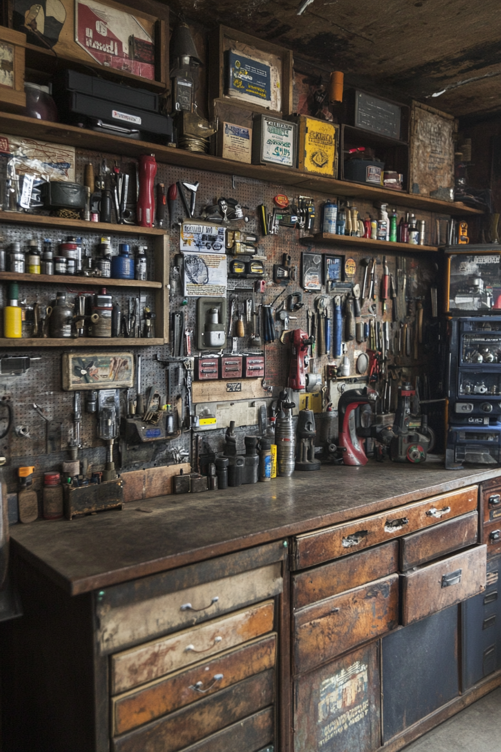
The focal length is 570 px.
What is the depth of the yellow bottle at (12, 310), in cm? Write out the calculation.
Edge pixels: (13, 282), (12, 338)
Actual size: about 19.8 cm
Apparent size = sqrt((13 - 12)^2 + (338 - 282)^2) = 56 px
Distance from the camera = focal length * actual size / apparent size = 570 * 19.8 / 56 = 201.5 cm
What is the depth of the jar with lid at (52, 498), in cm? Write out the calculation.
Edge pixels: (53, 471), (53, 519)
Actual size: about 17.3 cm
Apparent size = 519 - 471 = 48 px
Distance from the camera = focal length * actual size / apparent size = 570 * 17.3 / 48 = 205.4 cm
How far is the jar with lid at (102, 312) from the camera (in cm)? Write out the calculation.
Edge pixels: (102, 287), (100, 337)
Actual size: about 19.3 cm
Apparent size = sqrt((102 - 100)^2 + (337 - 287)^2) = 50 px
Distance from the camera = focal length * actual size / apparent size = 570 * 19.3 / 50 = 220.0 cm
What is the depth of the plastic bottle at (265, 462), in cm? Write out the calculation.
Edge pixels: (265, 437), (264, 481)
Actual size: about 20.6 cm
Apparent size = sqrt((265 - 264)^2 + (481 - 437)^2) = 44 px
Distance from the camera = focal length * actual size / apparent size = 570 * 20.6 / 44 = 266.9 cm
